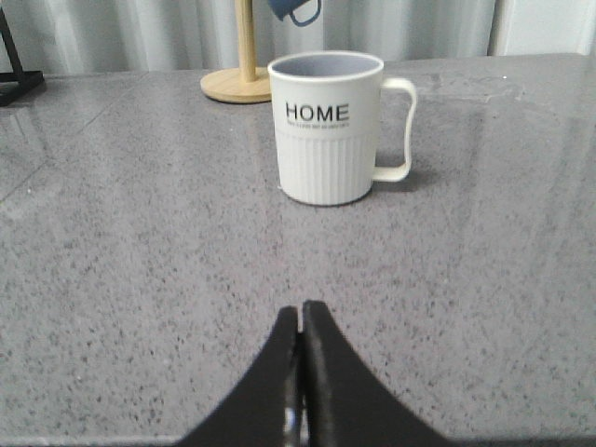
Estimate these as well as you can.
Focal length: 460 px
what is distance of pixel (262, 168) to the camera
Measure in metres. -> 0.418 m.
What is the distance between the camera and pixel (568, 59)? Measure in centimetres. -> 70.2 cm or so.
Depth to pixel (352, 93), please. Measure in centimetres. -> Maybe 30.7 cm.
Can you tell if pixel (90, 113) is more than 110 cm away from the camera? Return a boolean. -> false
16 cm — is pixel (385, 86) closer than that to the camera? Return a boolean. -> false
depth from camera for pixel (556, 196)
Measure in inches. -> Its depth is about 13.9 in.
